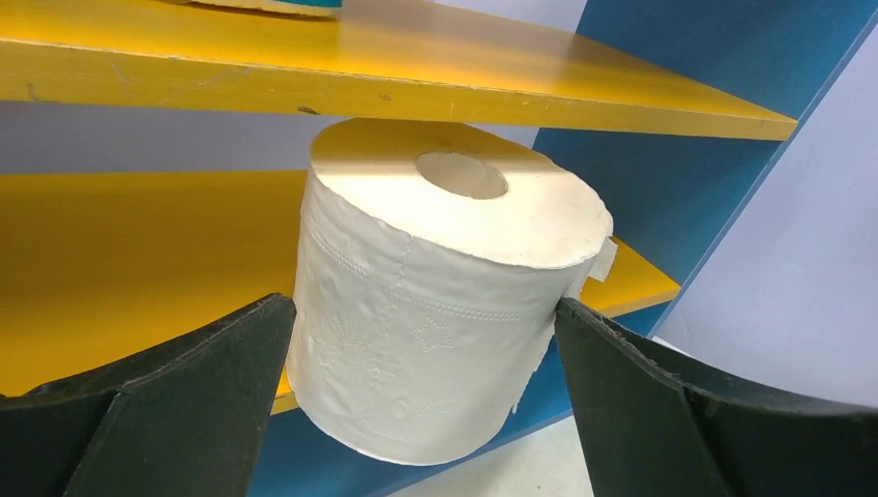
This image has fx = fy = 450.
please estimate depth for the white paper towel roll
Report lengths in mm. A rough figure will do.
121 millimeters
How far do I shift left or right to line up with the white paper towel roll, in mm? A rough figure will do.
right by 6 millimeters
